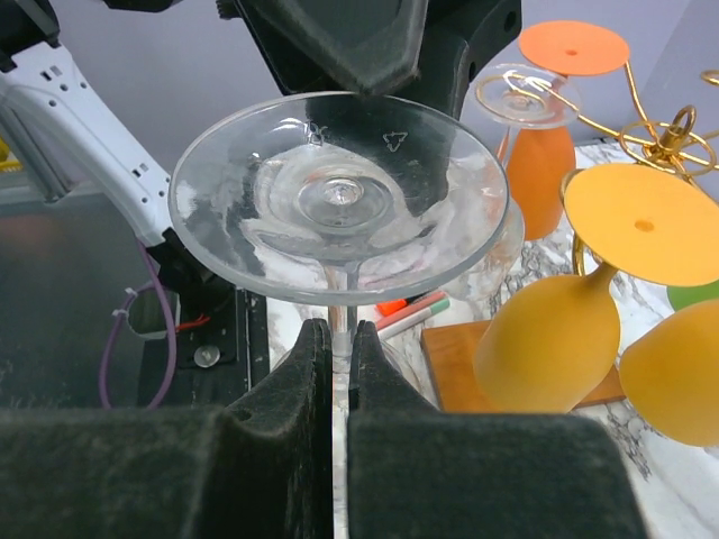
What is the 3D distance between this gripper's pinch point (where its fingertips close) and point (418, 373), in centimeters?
39.4

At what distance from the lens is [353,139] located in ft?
0.361

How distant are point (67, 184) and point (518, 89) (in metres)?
0.734

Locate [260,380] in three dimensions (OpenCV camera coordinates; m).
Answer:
(-0.121, 0.126, 0.518)

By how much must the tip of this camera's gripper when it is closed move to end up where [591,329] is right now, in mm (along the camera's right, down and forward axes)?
(134, 12, 96)

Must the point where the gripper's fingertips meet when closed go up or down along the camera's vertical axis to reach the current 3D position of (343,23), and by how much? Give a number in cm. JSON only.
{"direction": "up", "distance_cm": 7.5}

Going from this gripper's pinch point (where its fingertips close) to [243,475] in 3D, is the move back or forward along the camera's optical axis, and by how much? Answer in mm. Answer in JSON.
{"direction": "back", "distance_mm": 101}

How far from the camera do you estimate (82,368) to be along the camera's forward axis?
0.518m

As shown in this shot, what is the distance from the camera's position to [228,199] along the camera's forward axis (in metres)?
0.095

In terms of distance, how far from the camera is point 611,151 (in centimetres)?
80.5

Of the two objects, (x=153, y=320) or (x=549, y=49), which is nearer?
(x=549, y=49)

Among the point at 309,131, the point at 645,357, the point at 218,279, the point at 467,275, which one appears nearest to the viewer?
the point at 309,131

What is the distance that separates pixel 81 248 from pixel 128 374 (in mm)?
240

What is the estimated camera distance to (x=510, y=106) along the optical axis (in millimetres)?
255

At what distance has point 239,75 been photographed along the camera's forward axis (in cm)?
65.4

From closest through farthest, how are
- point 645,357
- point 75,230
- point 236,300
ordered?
point 645,357
point 236,300
point 75,230

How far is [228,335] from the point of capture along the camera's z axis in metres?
0.548

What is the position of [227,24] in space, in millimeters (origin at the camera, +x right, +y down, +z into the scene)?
(-185, -340, 596)

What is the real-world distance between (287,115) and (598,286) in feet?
0.657

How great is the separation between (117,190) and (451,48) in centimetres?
38.8

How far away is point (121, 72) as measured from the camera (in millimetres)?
618

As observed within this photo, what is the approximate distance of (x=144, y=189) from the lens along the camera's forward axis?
439 millimetres

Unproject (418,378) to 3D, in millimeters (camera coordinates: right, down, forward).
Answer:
(65, 125, 519)

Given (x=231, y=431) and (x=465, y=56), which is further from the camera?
(x=465, y=56)

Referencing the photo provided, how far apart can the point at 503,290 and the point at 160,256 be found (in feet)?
1.418

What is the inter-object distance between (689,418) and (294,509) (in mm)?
313
